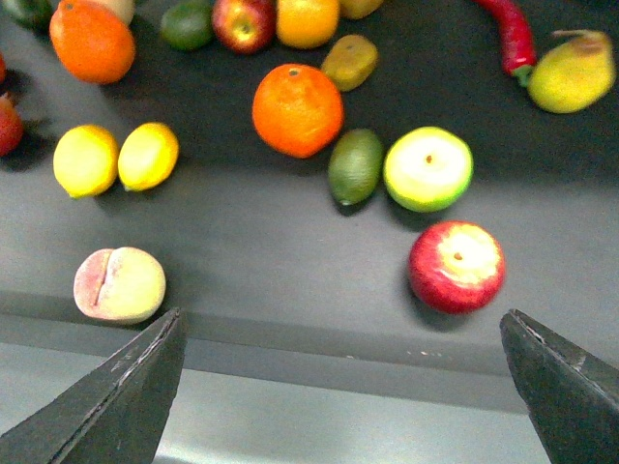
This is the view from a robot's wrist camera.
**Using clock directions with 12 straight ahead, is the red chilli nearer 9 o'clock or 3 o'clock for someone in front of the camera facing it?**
9 o'clock

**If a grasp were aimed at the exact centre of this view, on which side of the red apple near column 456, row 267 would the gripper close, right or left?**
left

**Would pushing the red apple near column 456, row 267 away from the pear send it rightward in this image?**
no

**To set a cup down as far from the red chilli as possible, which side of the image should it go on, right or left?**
left

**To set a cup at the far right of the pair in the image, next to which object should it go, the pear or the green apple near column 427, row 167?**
the pear

